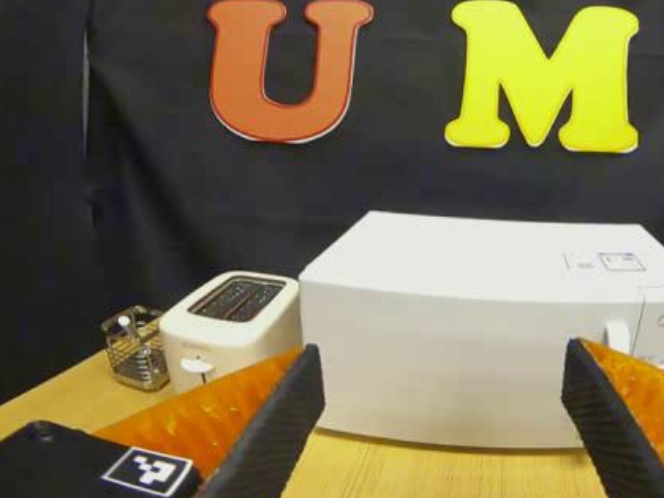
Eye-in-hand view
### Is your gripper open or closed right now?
It's open.

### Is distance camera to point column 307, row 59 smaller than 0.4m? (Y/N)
N.

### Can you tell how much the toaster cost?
No, I can't tell the toaster's price from a photo.

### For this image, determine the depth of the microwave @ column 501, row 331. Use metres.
0.442m.

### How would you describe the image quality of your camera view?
The view is bright enough to make things out, but it looks a little soft and low in resolution.

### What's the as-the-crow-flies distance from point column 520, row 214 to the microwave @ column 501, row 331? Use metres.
0.452m.

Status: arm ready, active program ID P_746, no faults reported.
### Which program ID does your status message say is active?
The active program ID is P_746.

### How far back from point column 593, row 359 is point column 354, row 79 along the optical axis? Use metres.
0.708m.

